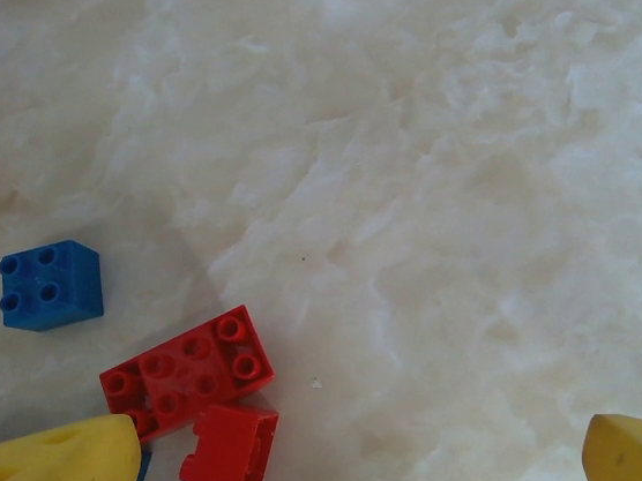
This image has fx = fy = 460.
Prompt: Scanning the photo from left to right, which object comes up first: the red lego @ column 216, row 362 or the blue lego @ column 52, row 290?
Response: the blue lego

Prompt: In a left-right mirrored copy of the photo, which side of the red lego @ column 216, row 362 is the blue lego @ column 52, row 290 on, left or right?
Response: right

